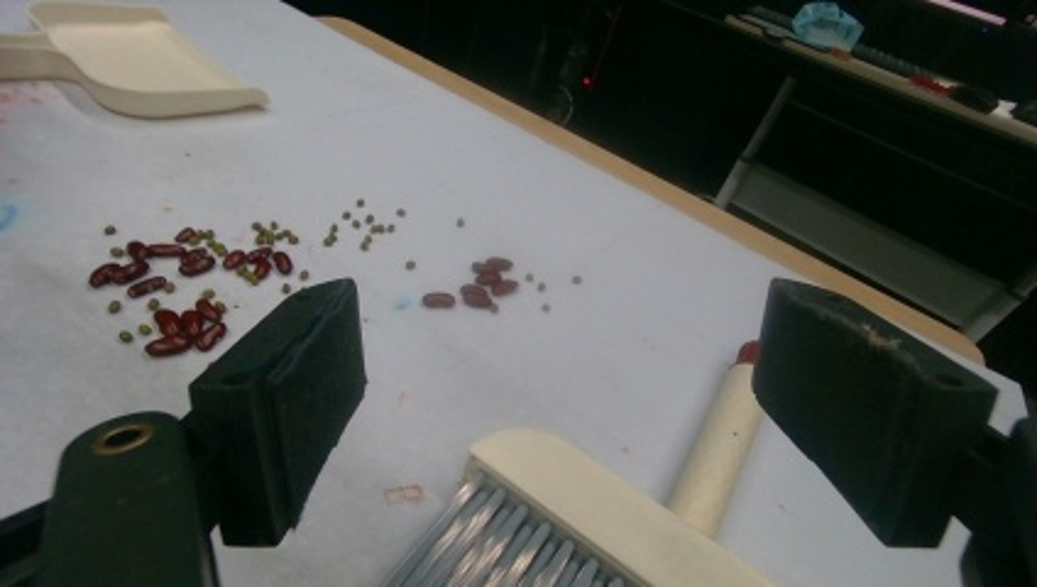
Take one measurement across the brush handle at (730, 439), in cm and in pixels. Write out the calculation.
Physical span ~ 2.4 cm
Endpoints: (702, 428), (750, 447)
Span in the image = sqrt((750 - 702)**2 + (447 - 428)**2) = 52 px
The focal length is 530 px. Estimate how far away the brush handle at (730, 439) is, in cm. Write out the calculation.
Depth = focal length * physical span / span in the image = 530 * 2.4 / 52 = 24.5 cm
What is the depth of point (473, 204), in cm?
37.3
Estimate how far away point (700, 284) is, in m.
0.370
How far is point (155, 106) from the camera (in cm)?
34.2
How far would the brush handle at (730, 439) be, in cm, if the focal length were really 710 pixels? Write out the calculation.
Depth = focal length * physical span / span in the image = 710 * 2.4 / 52 = 32.8 cm
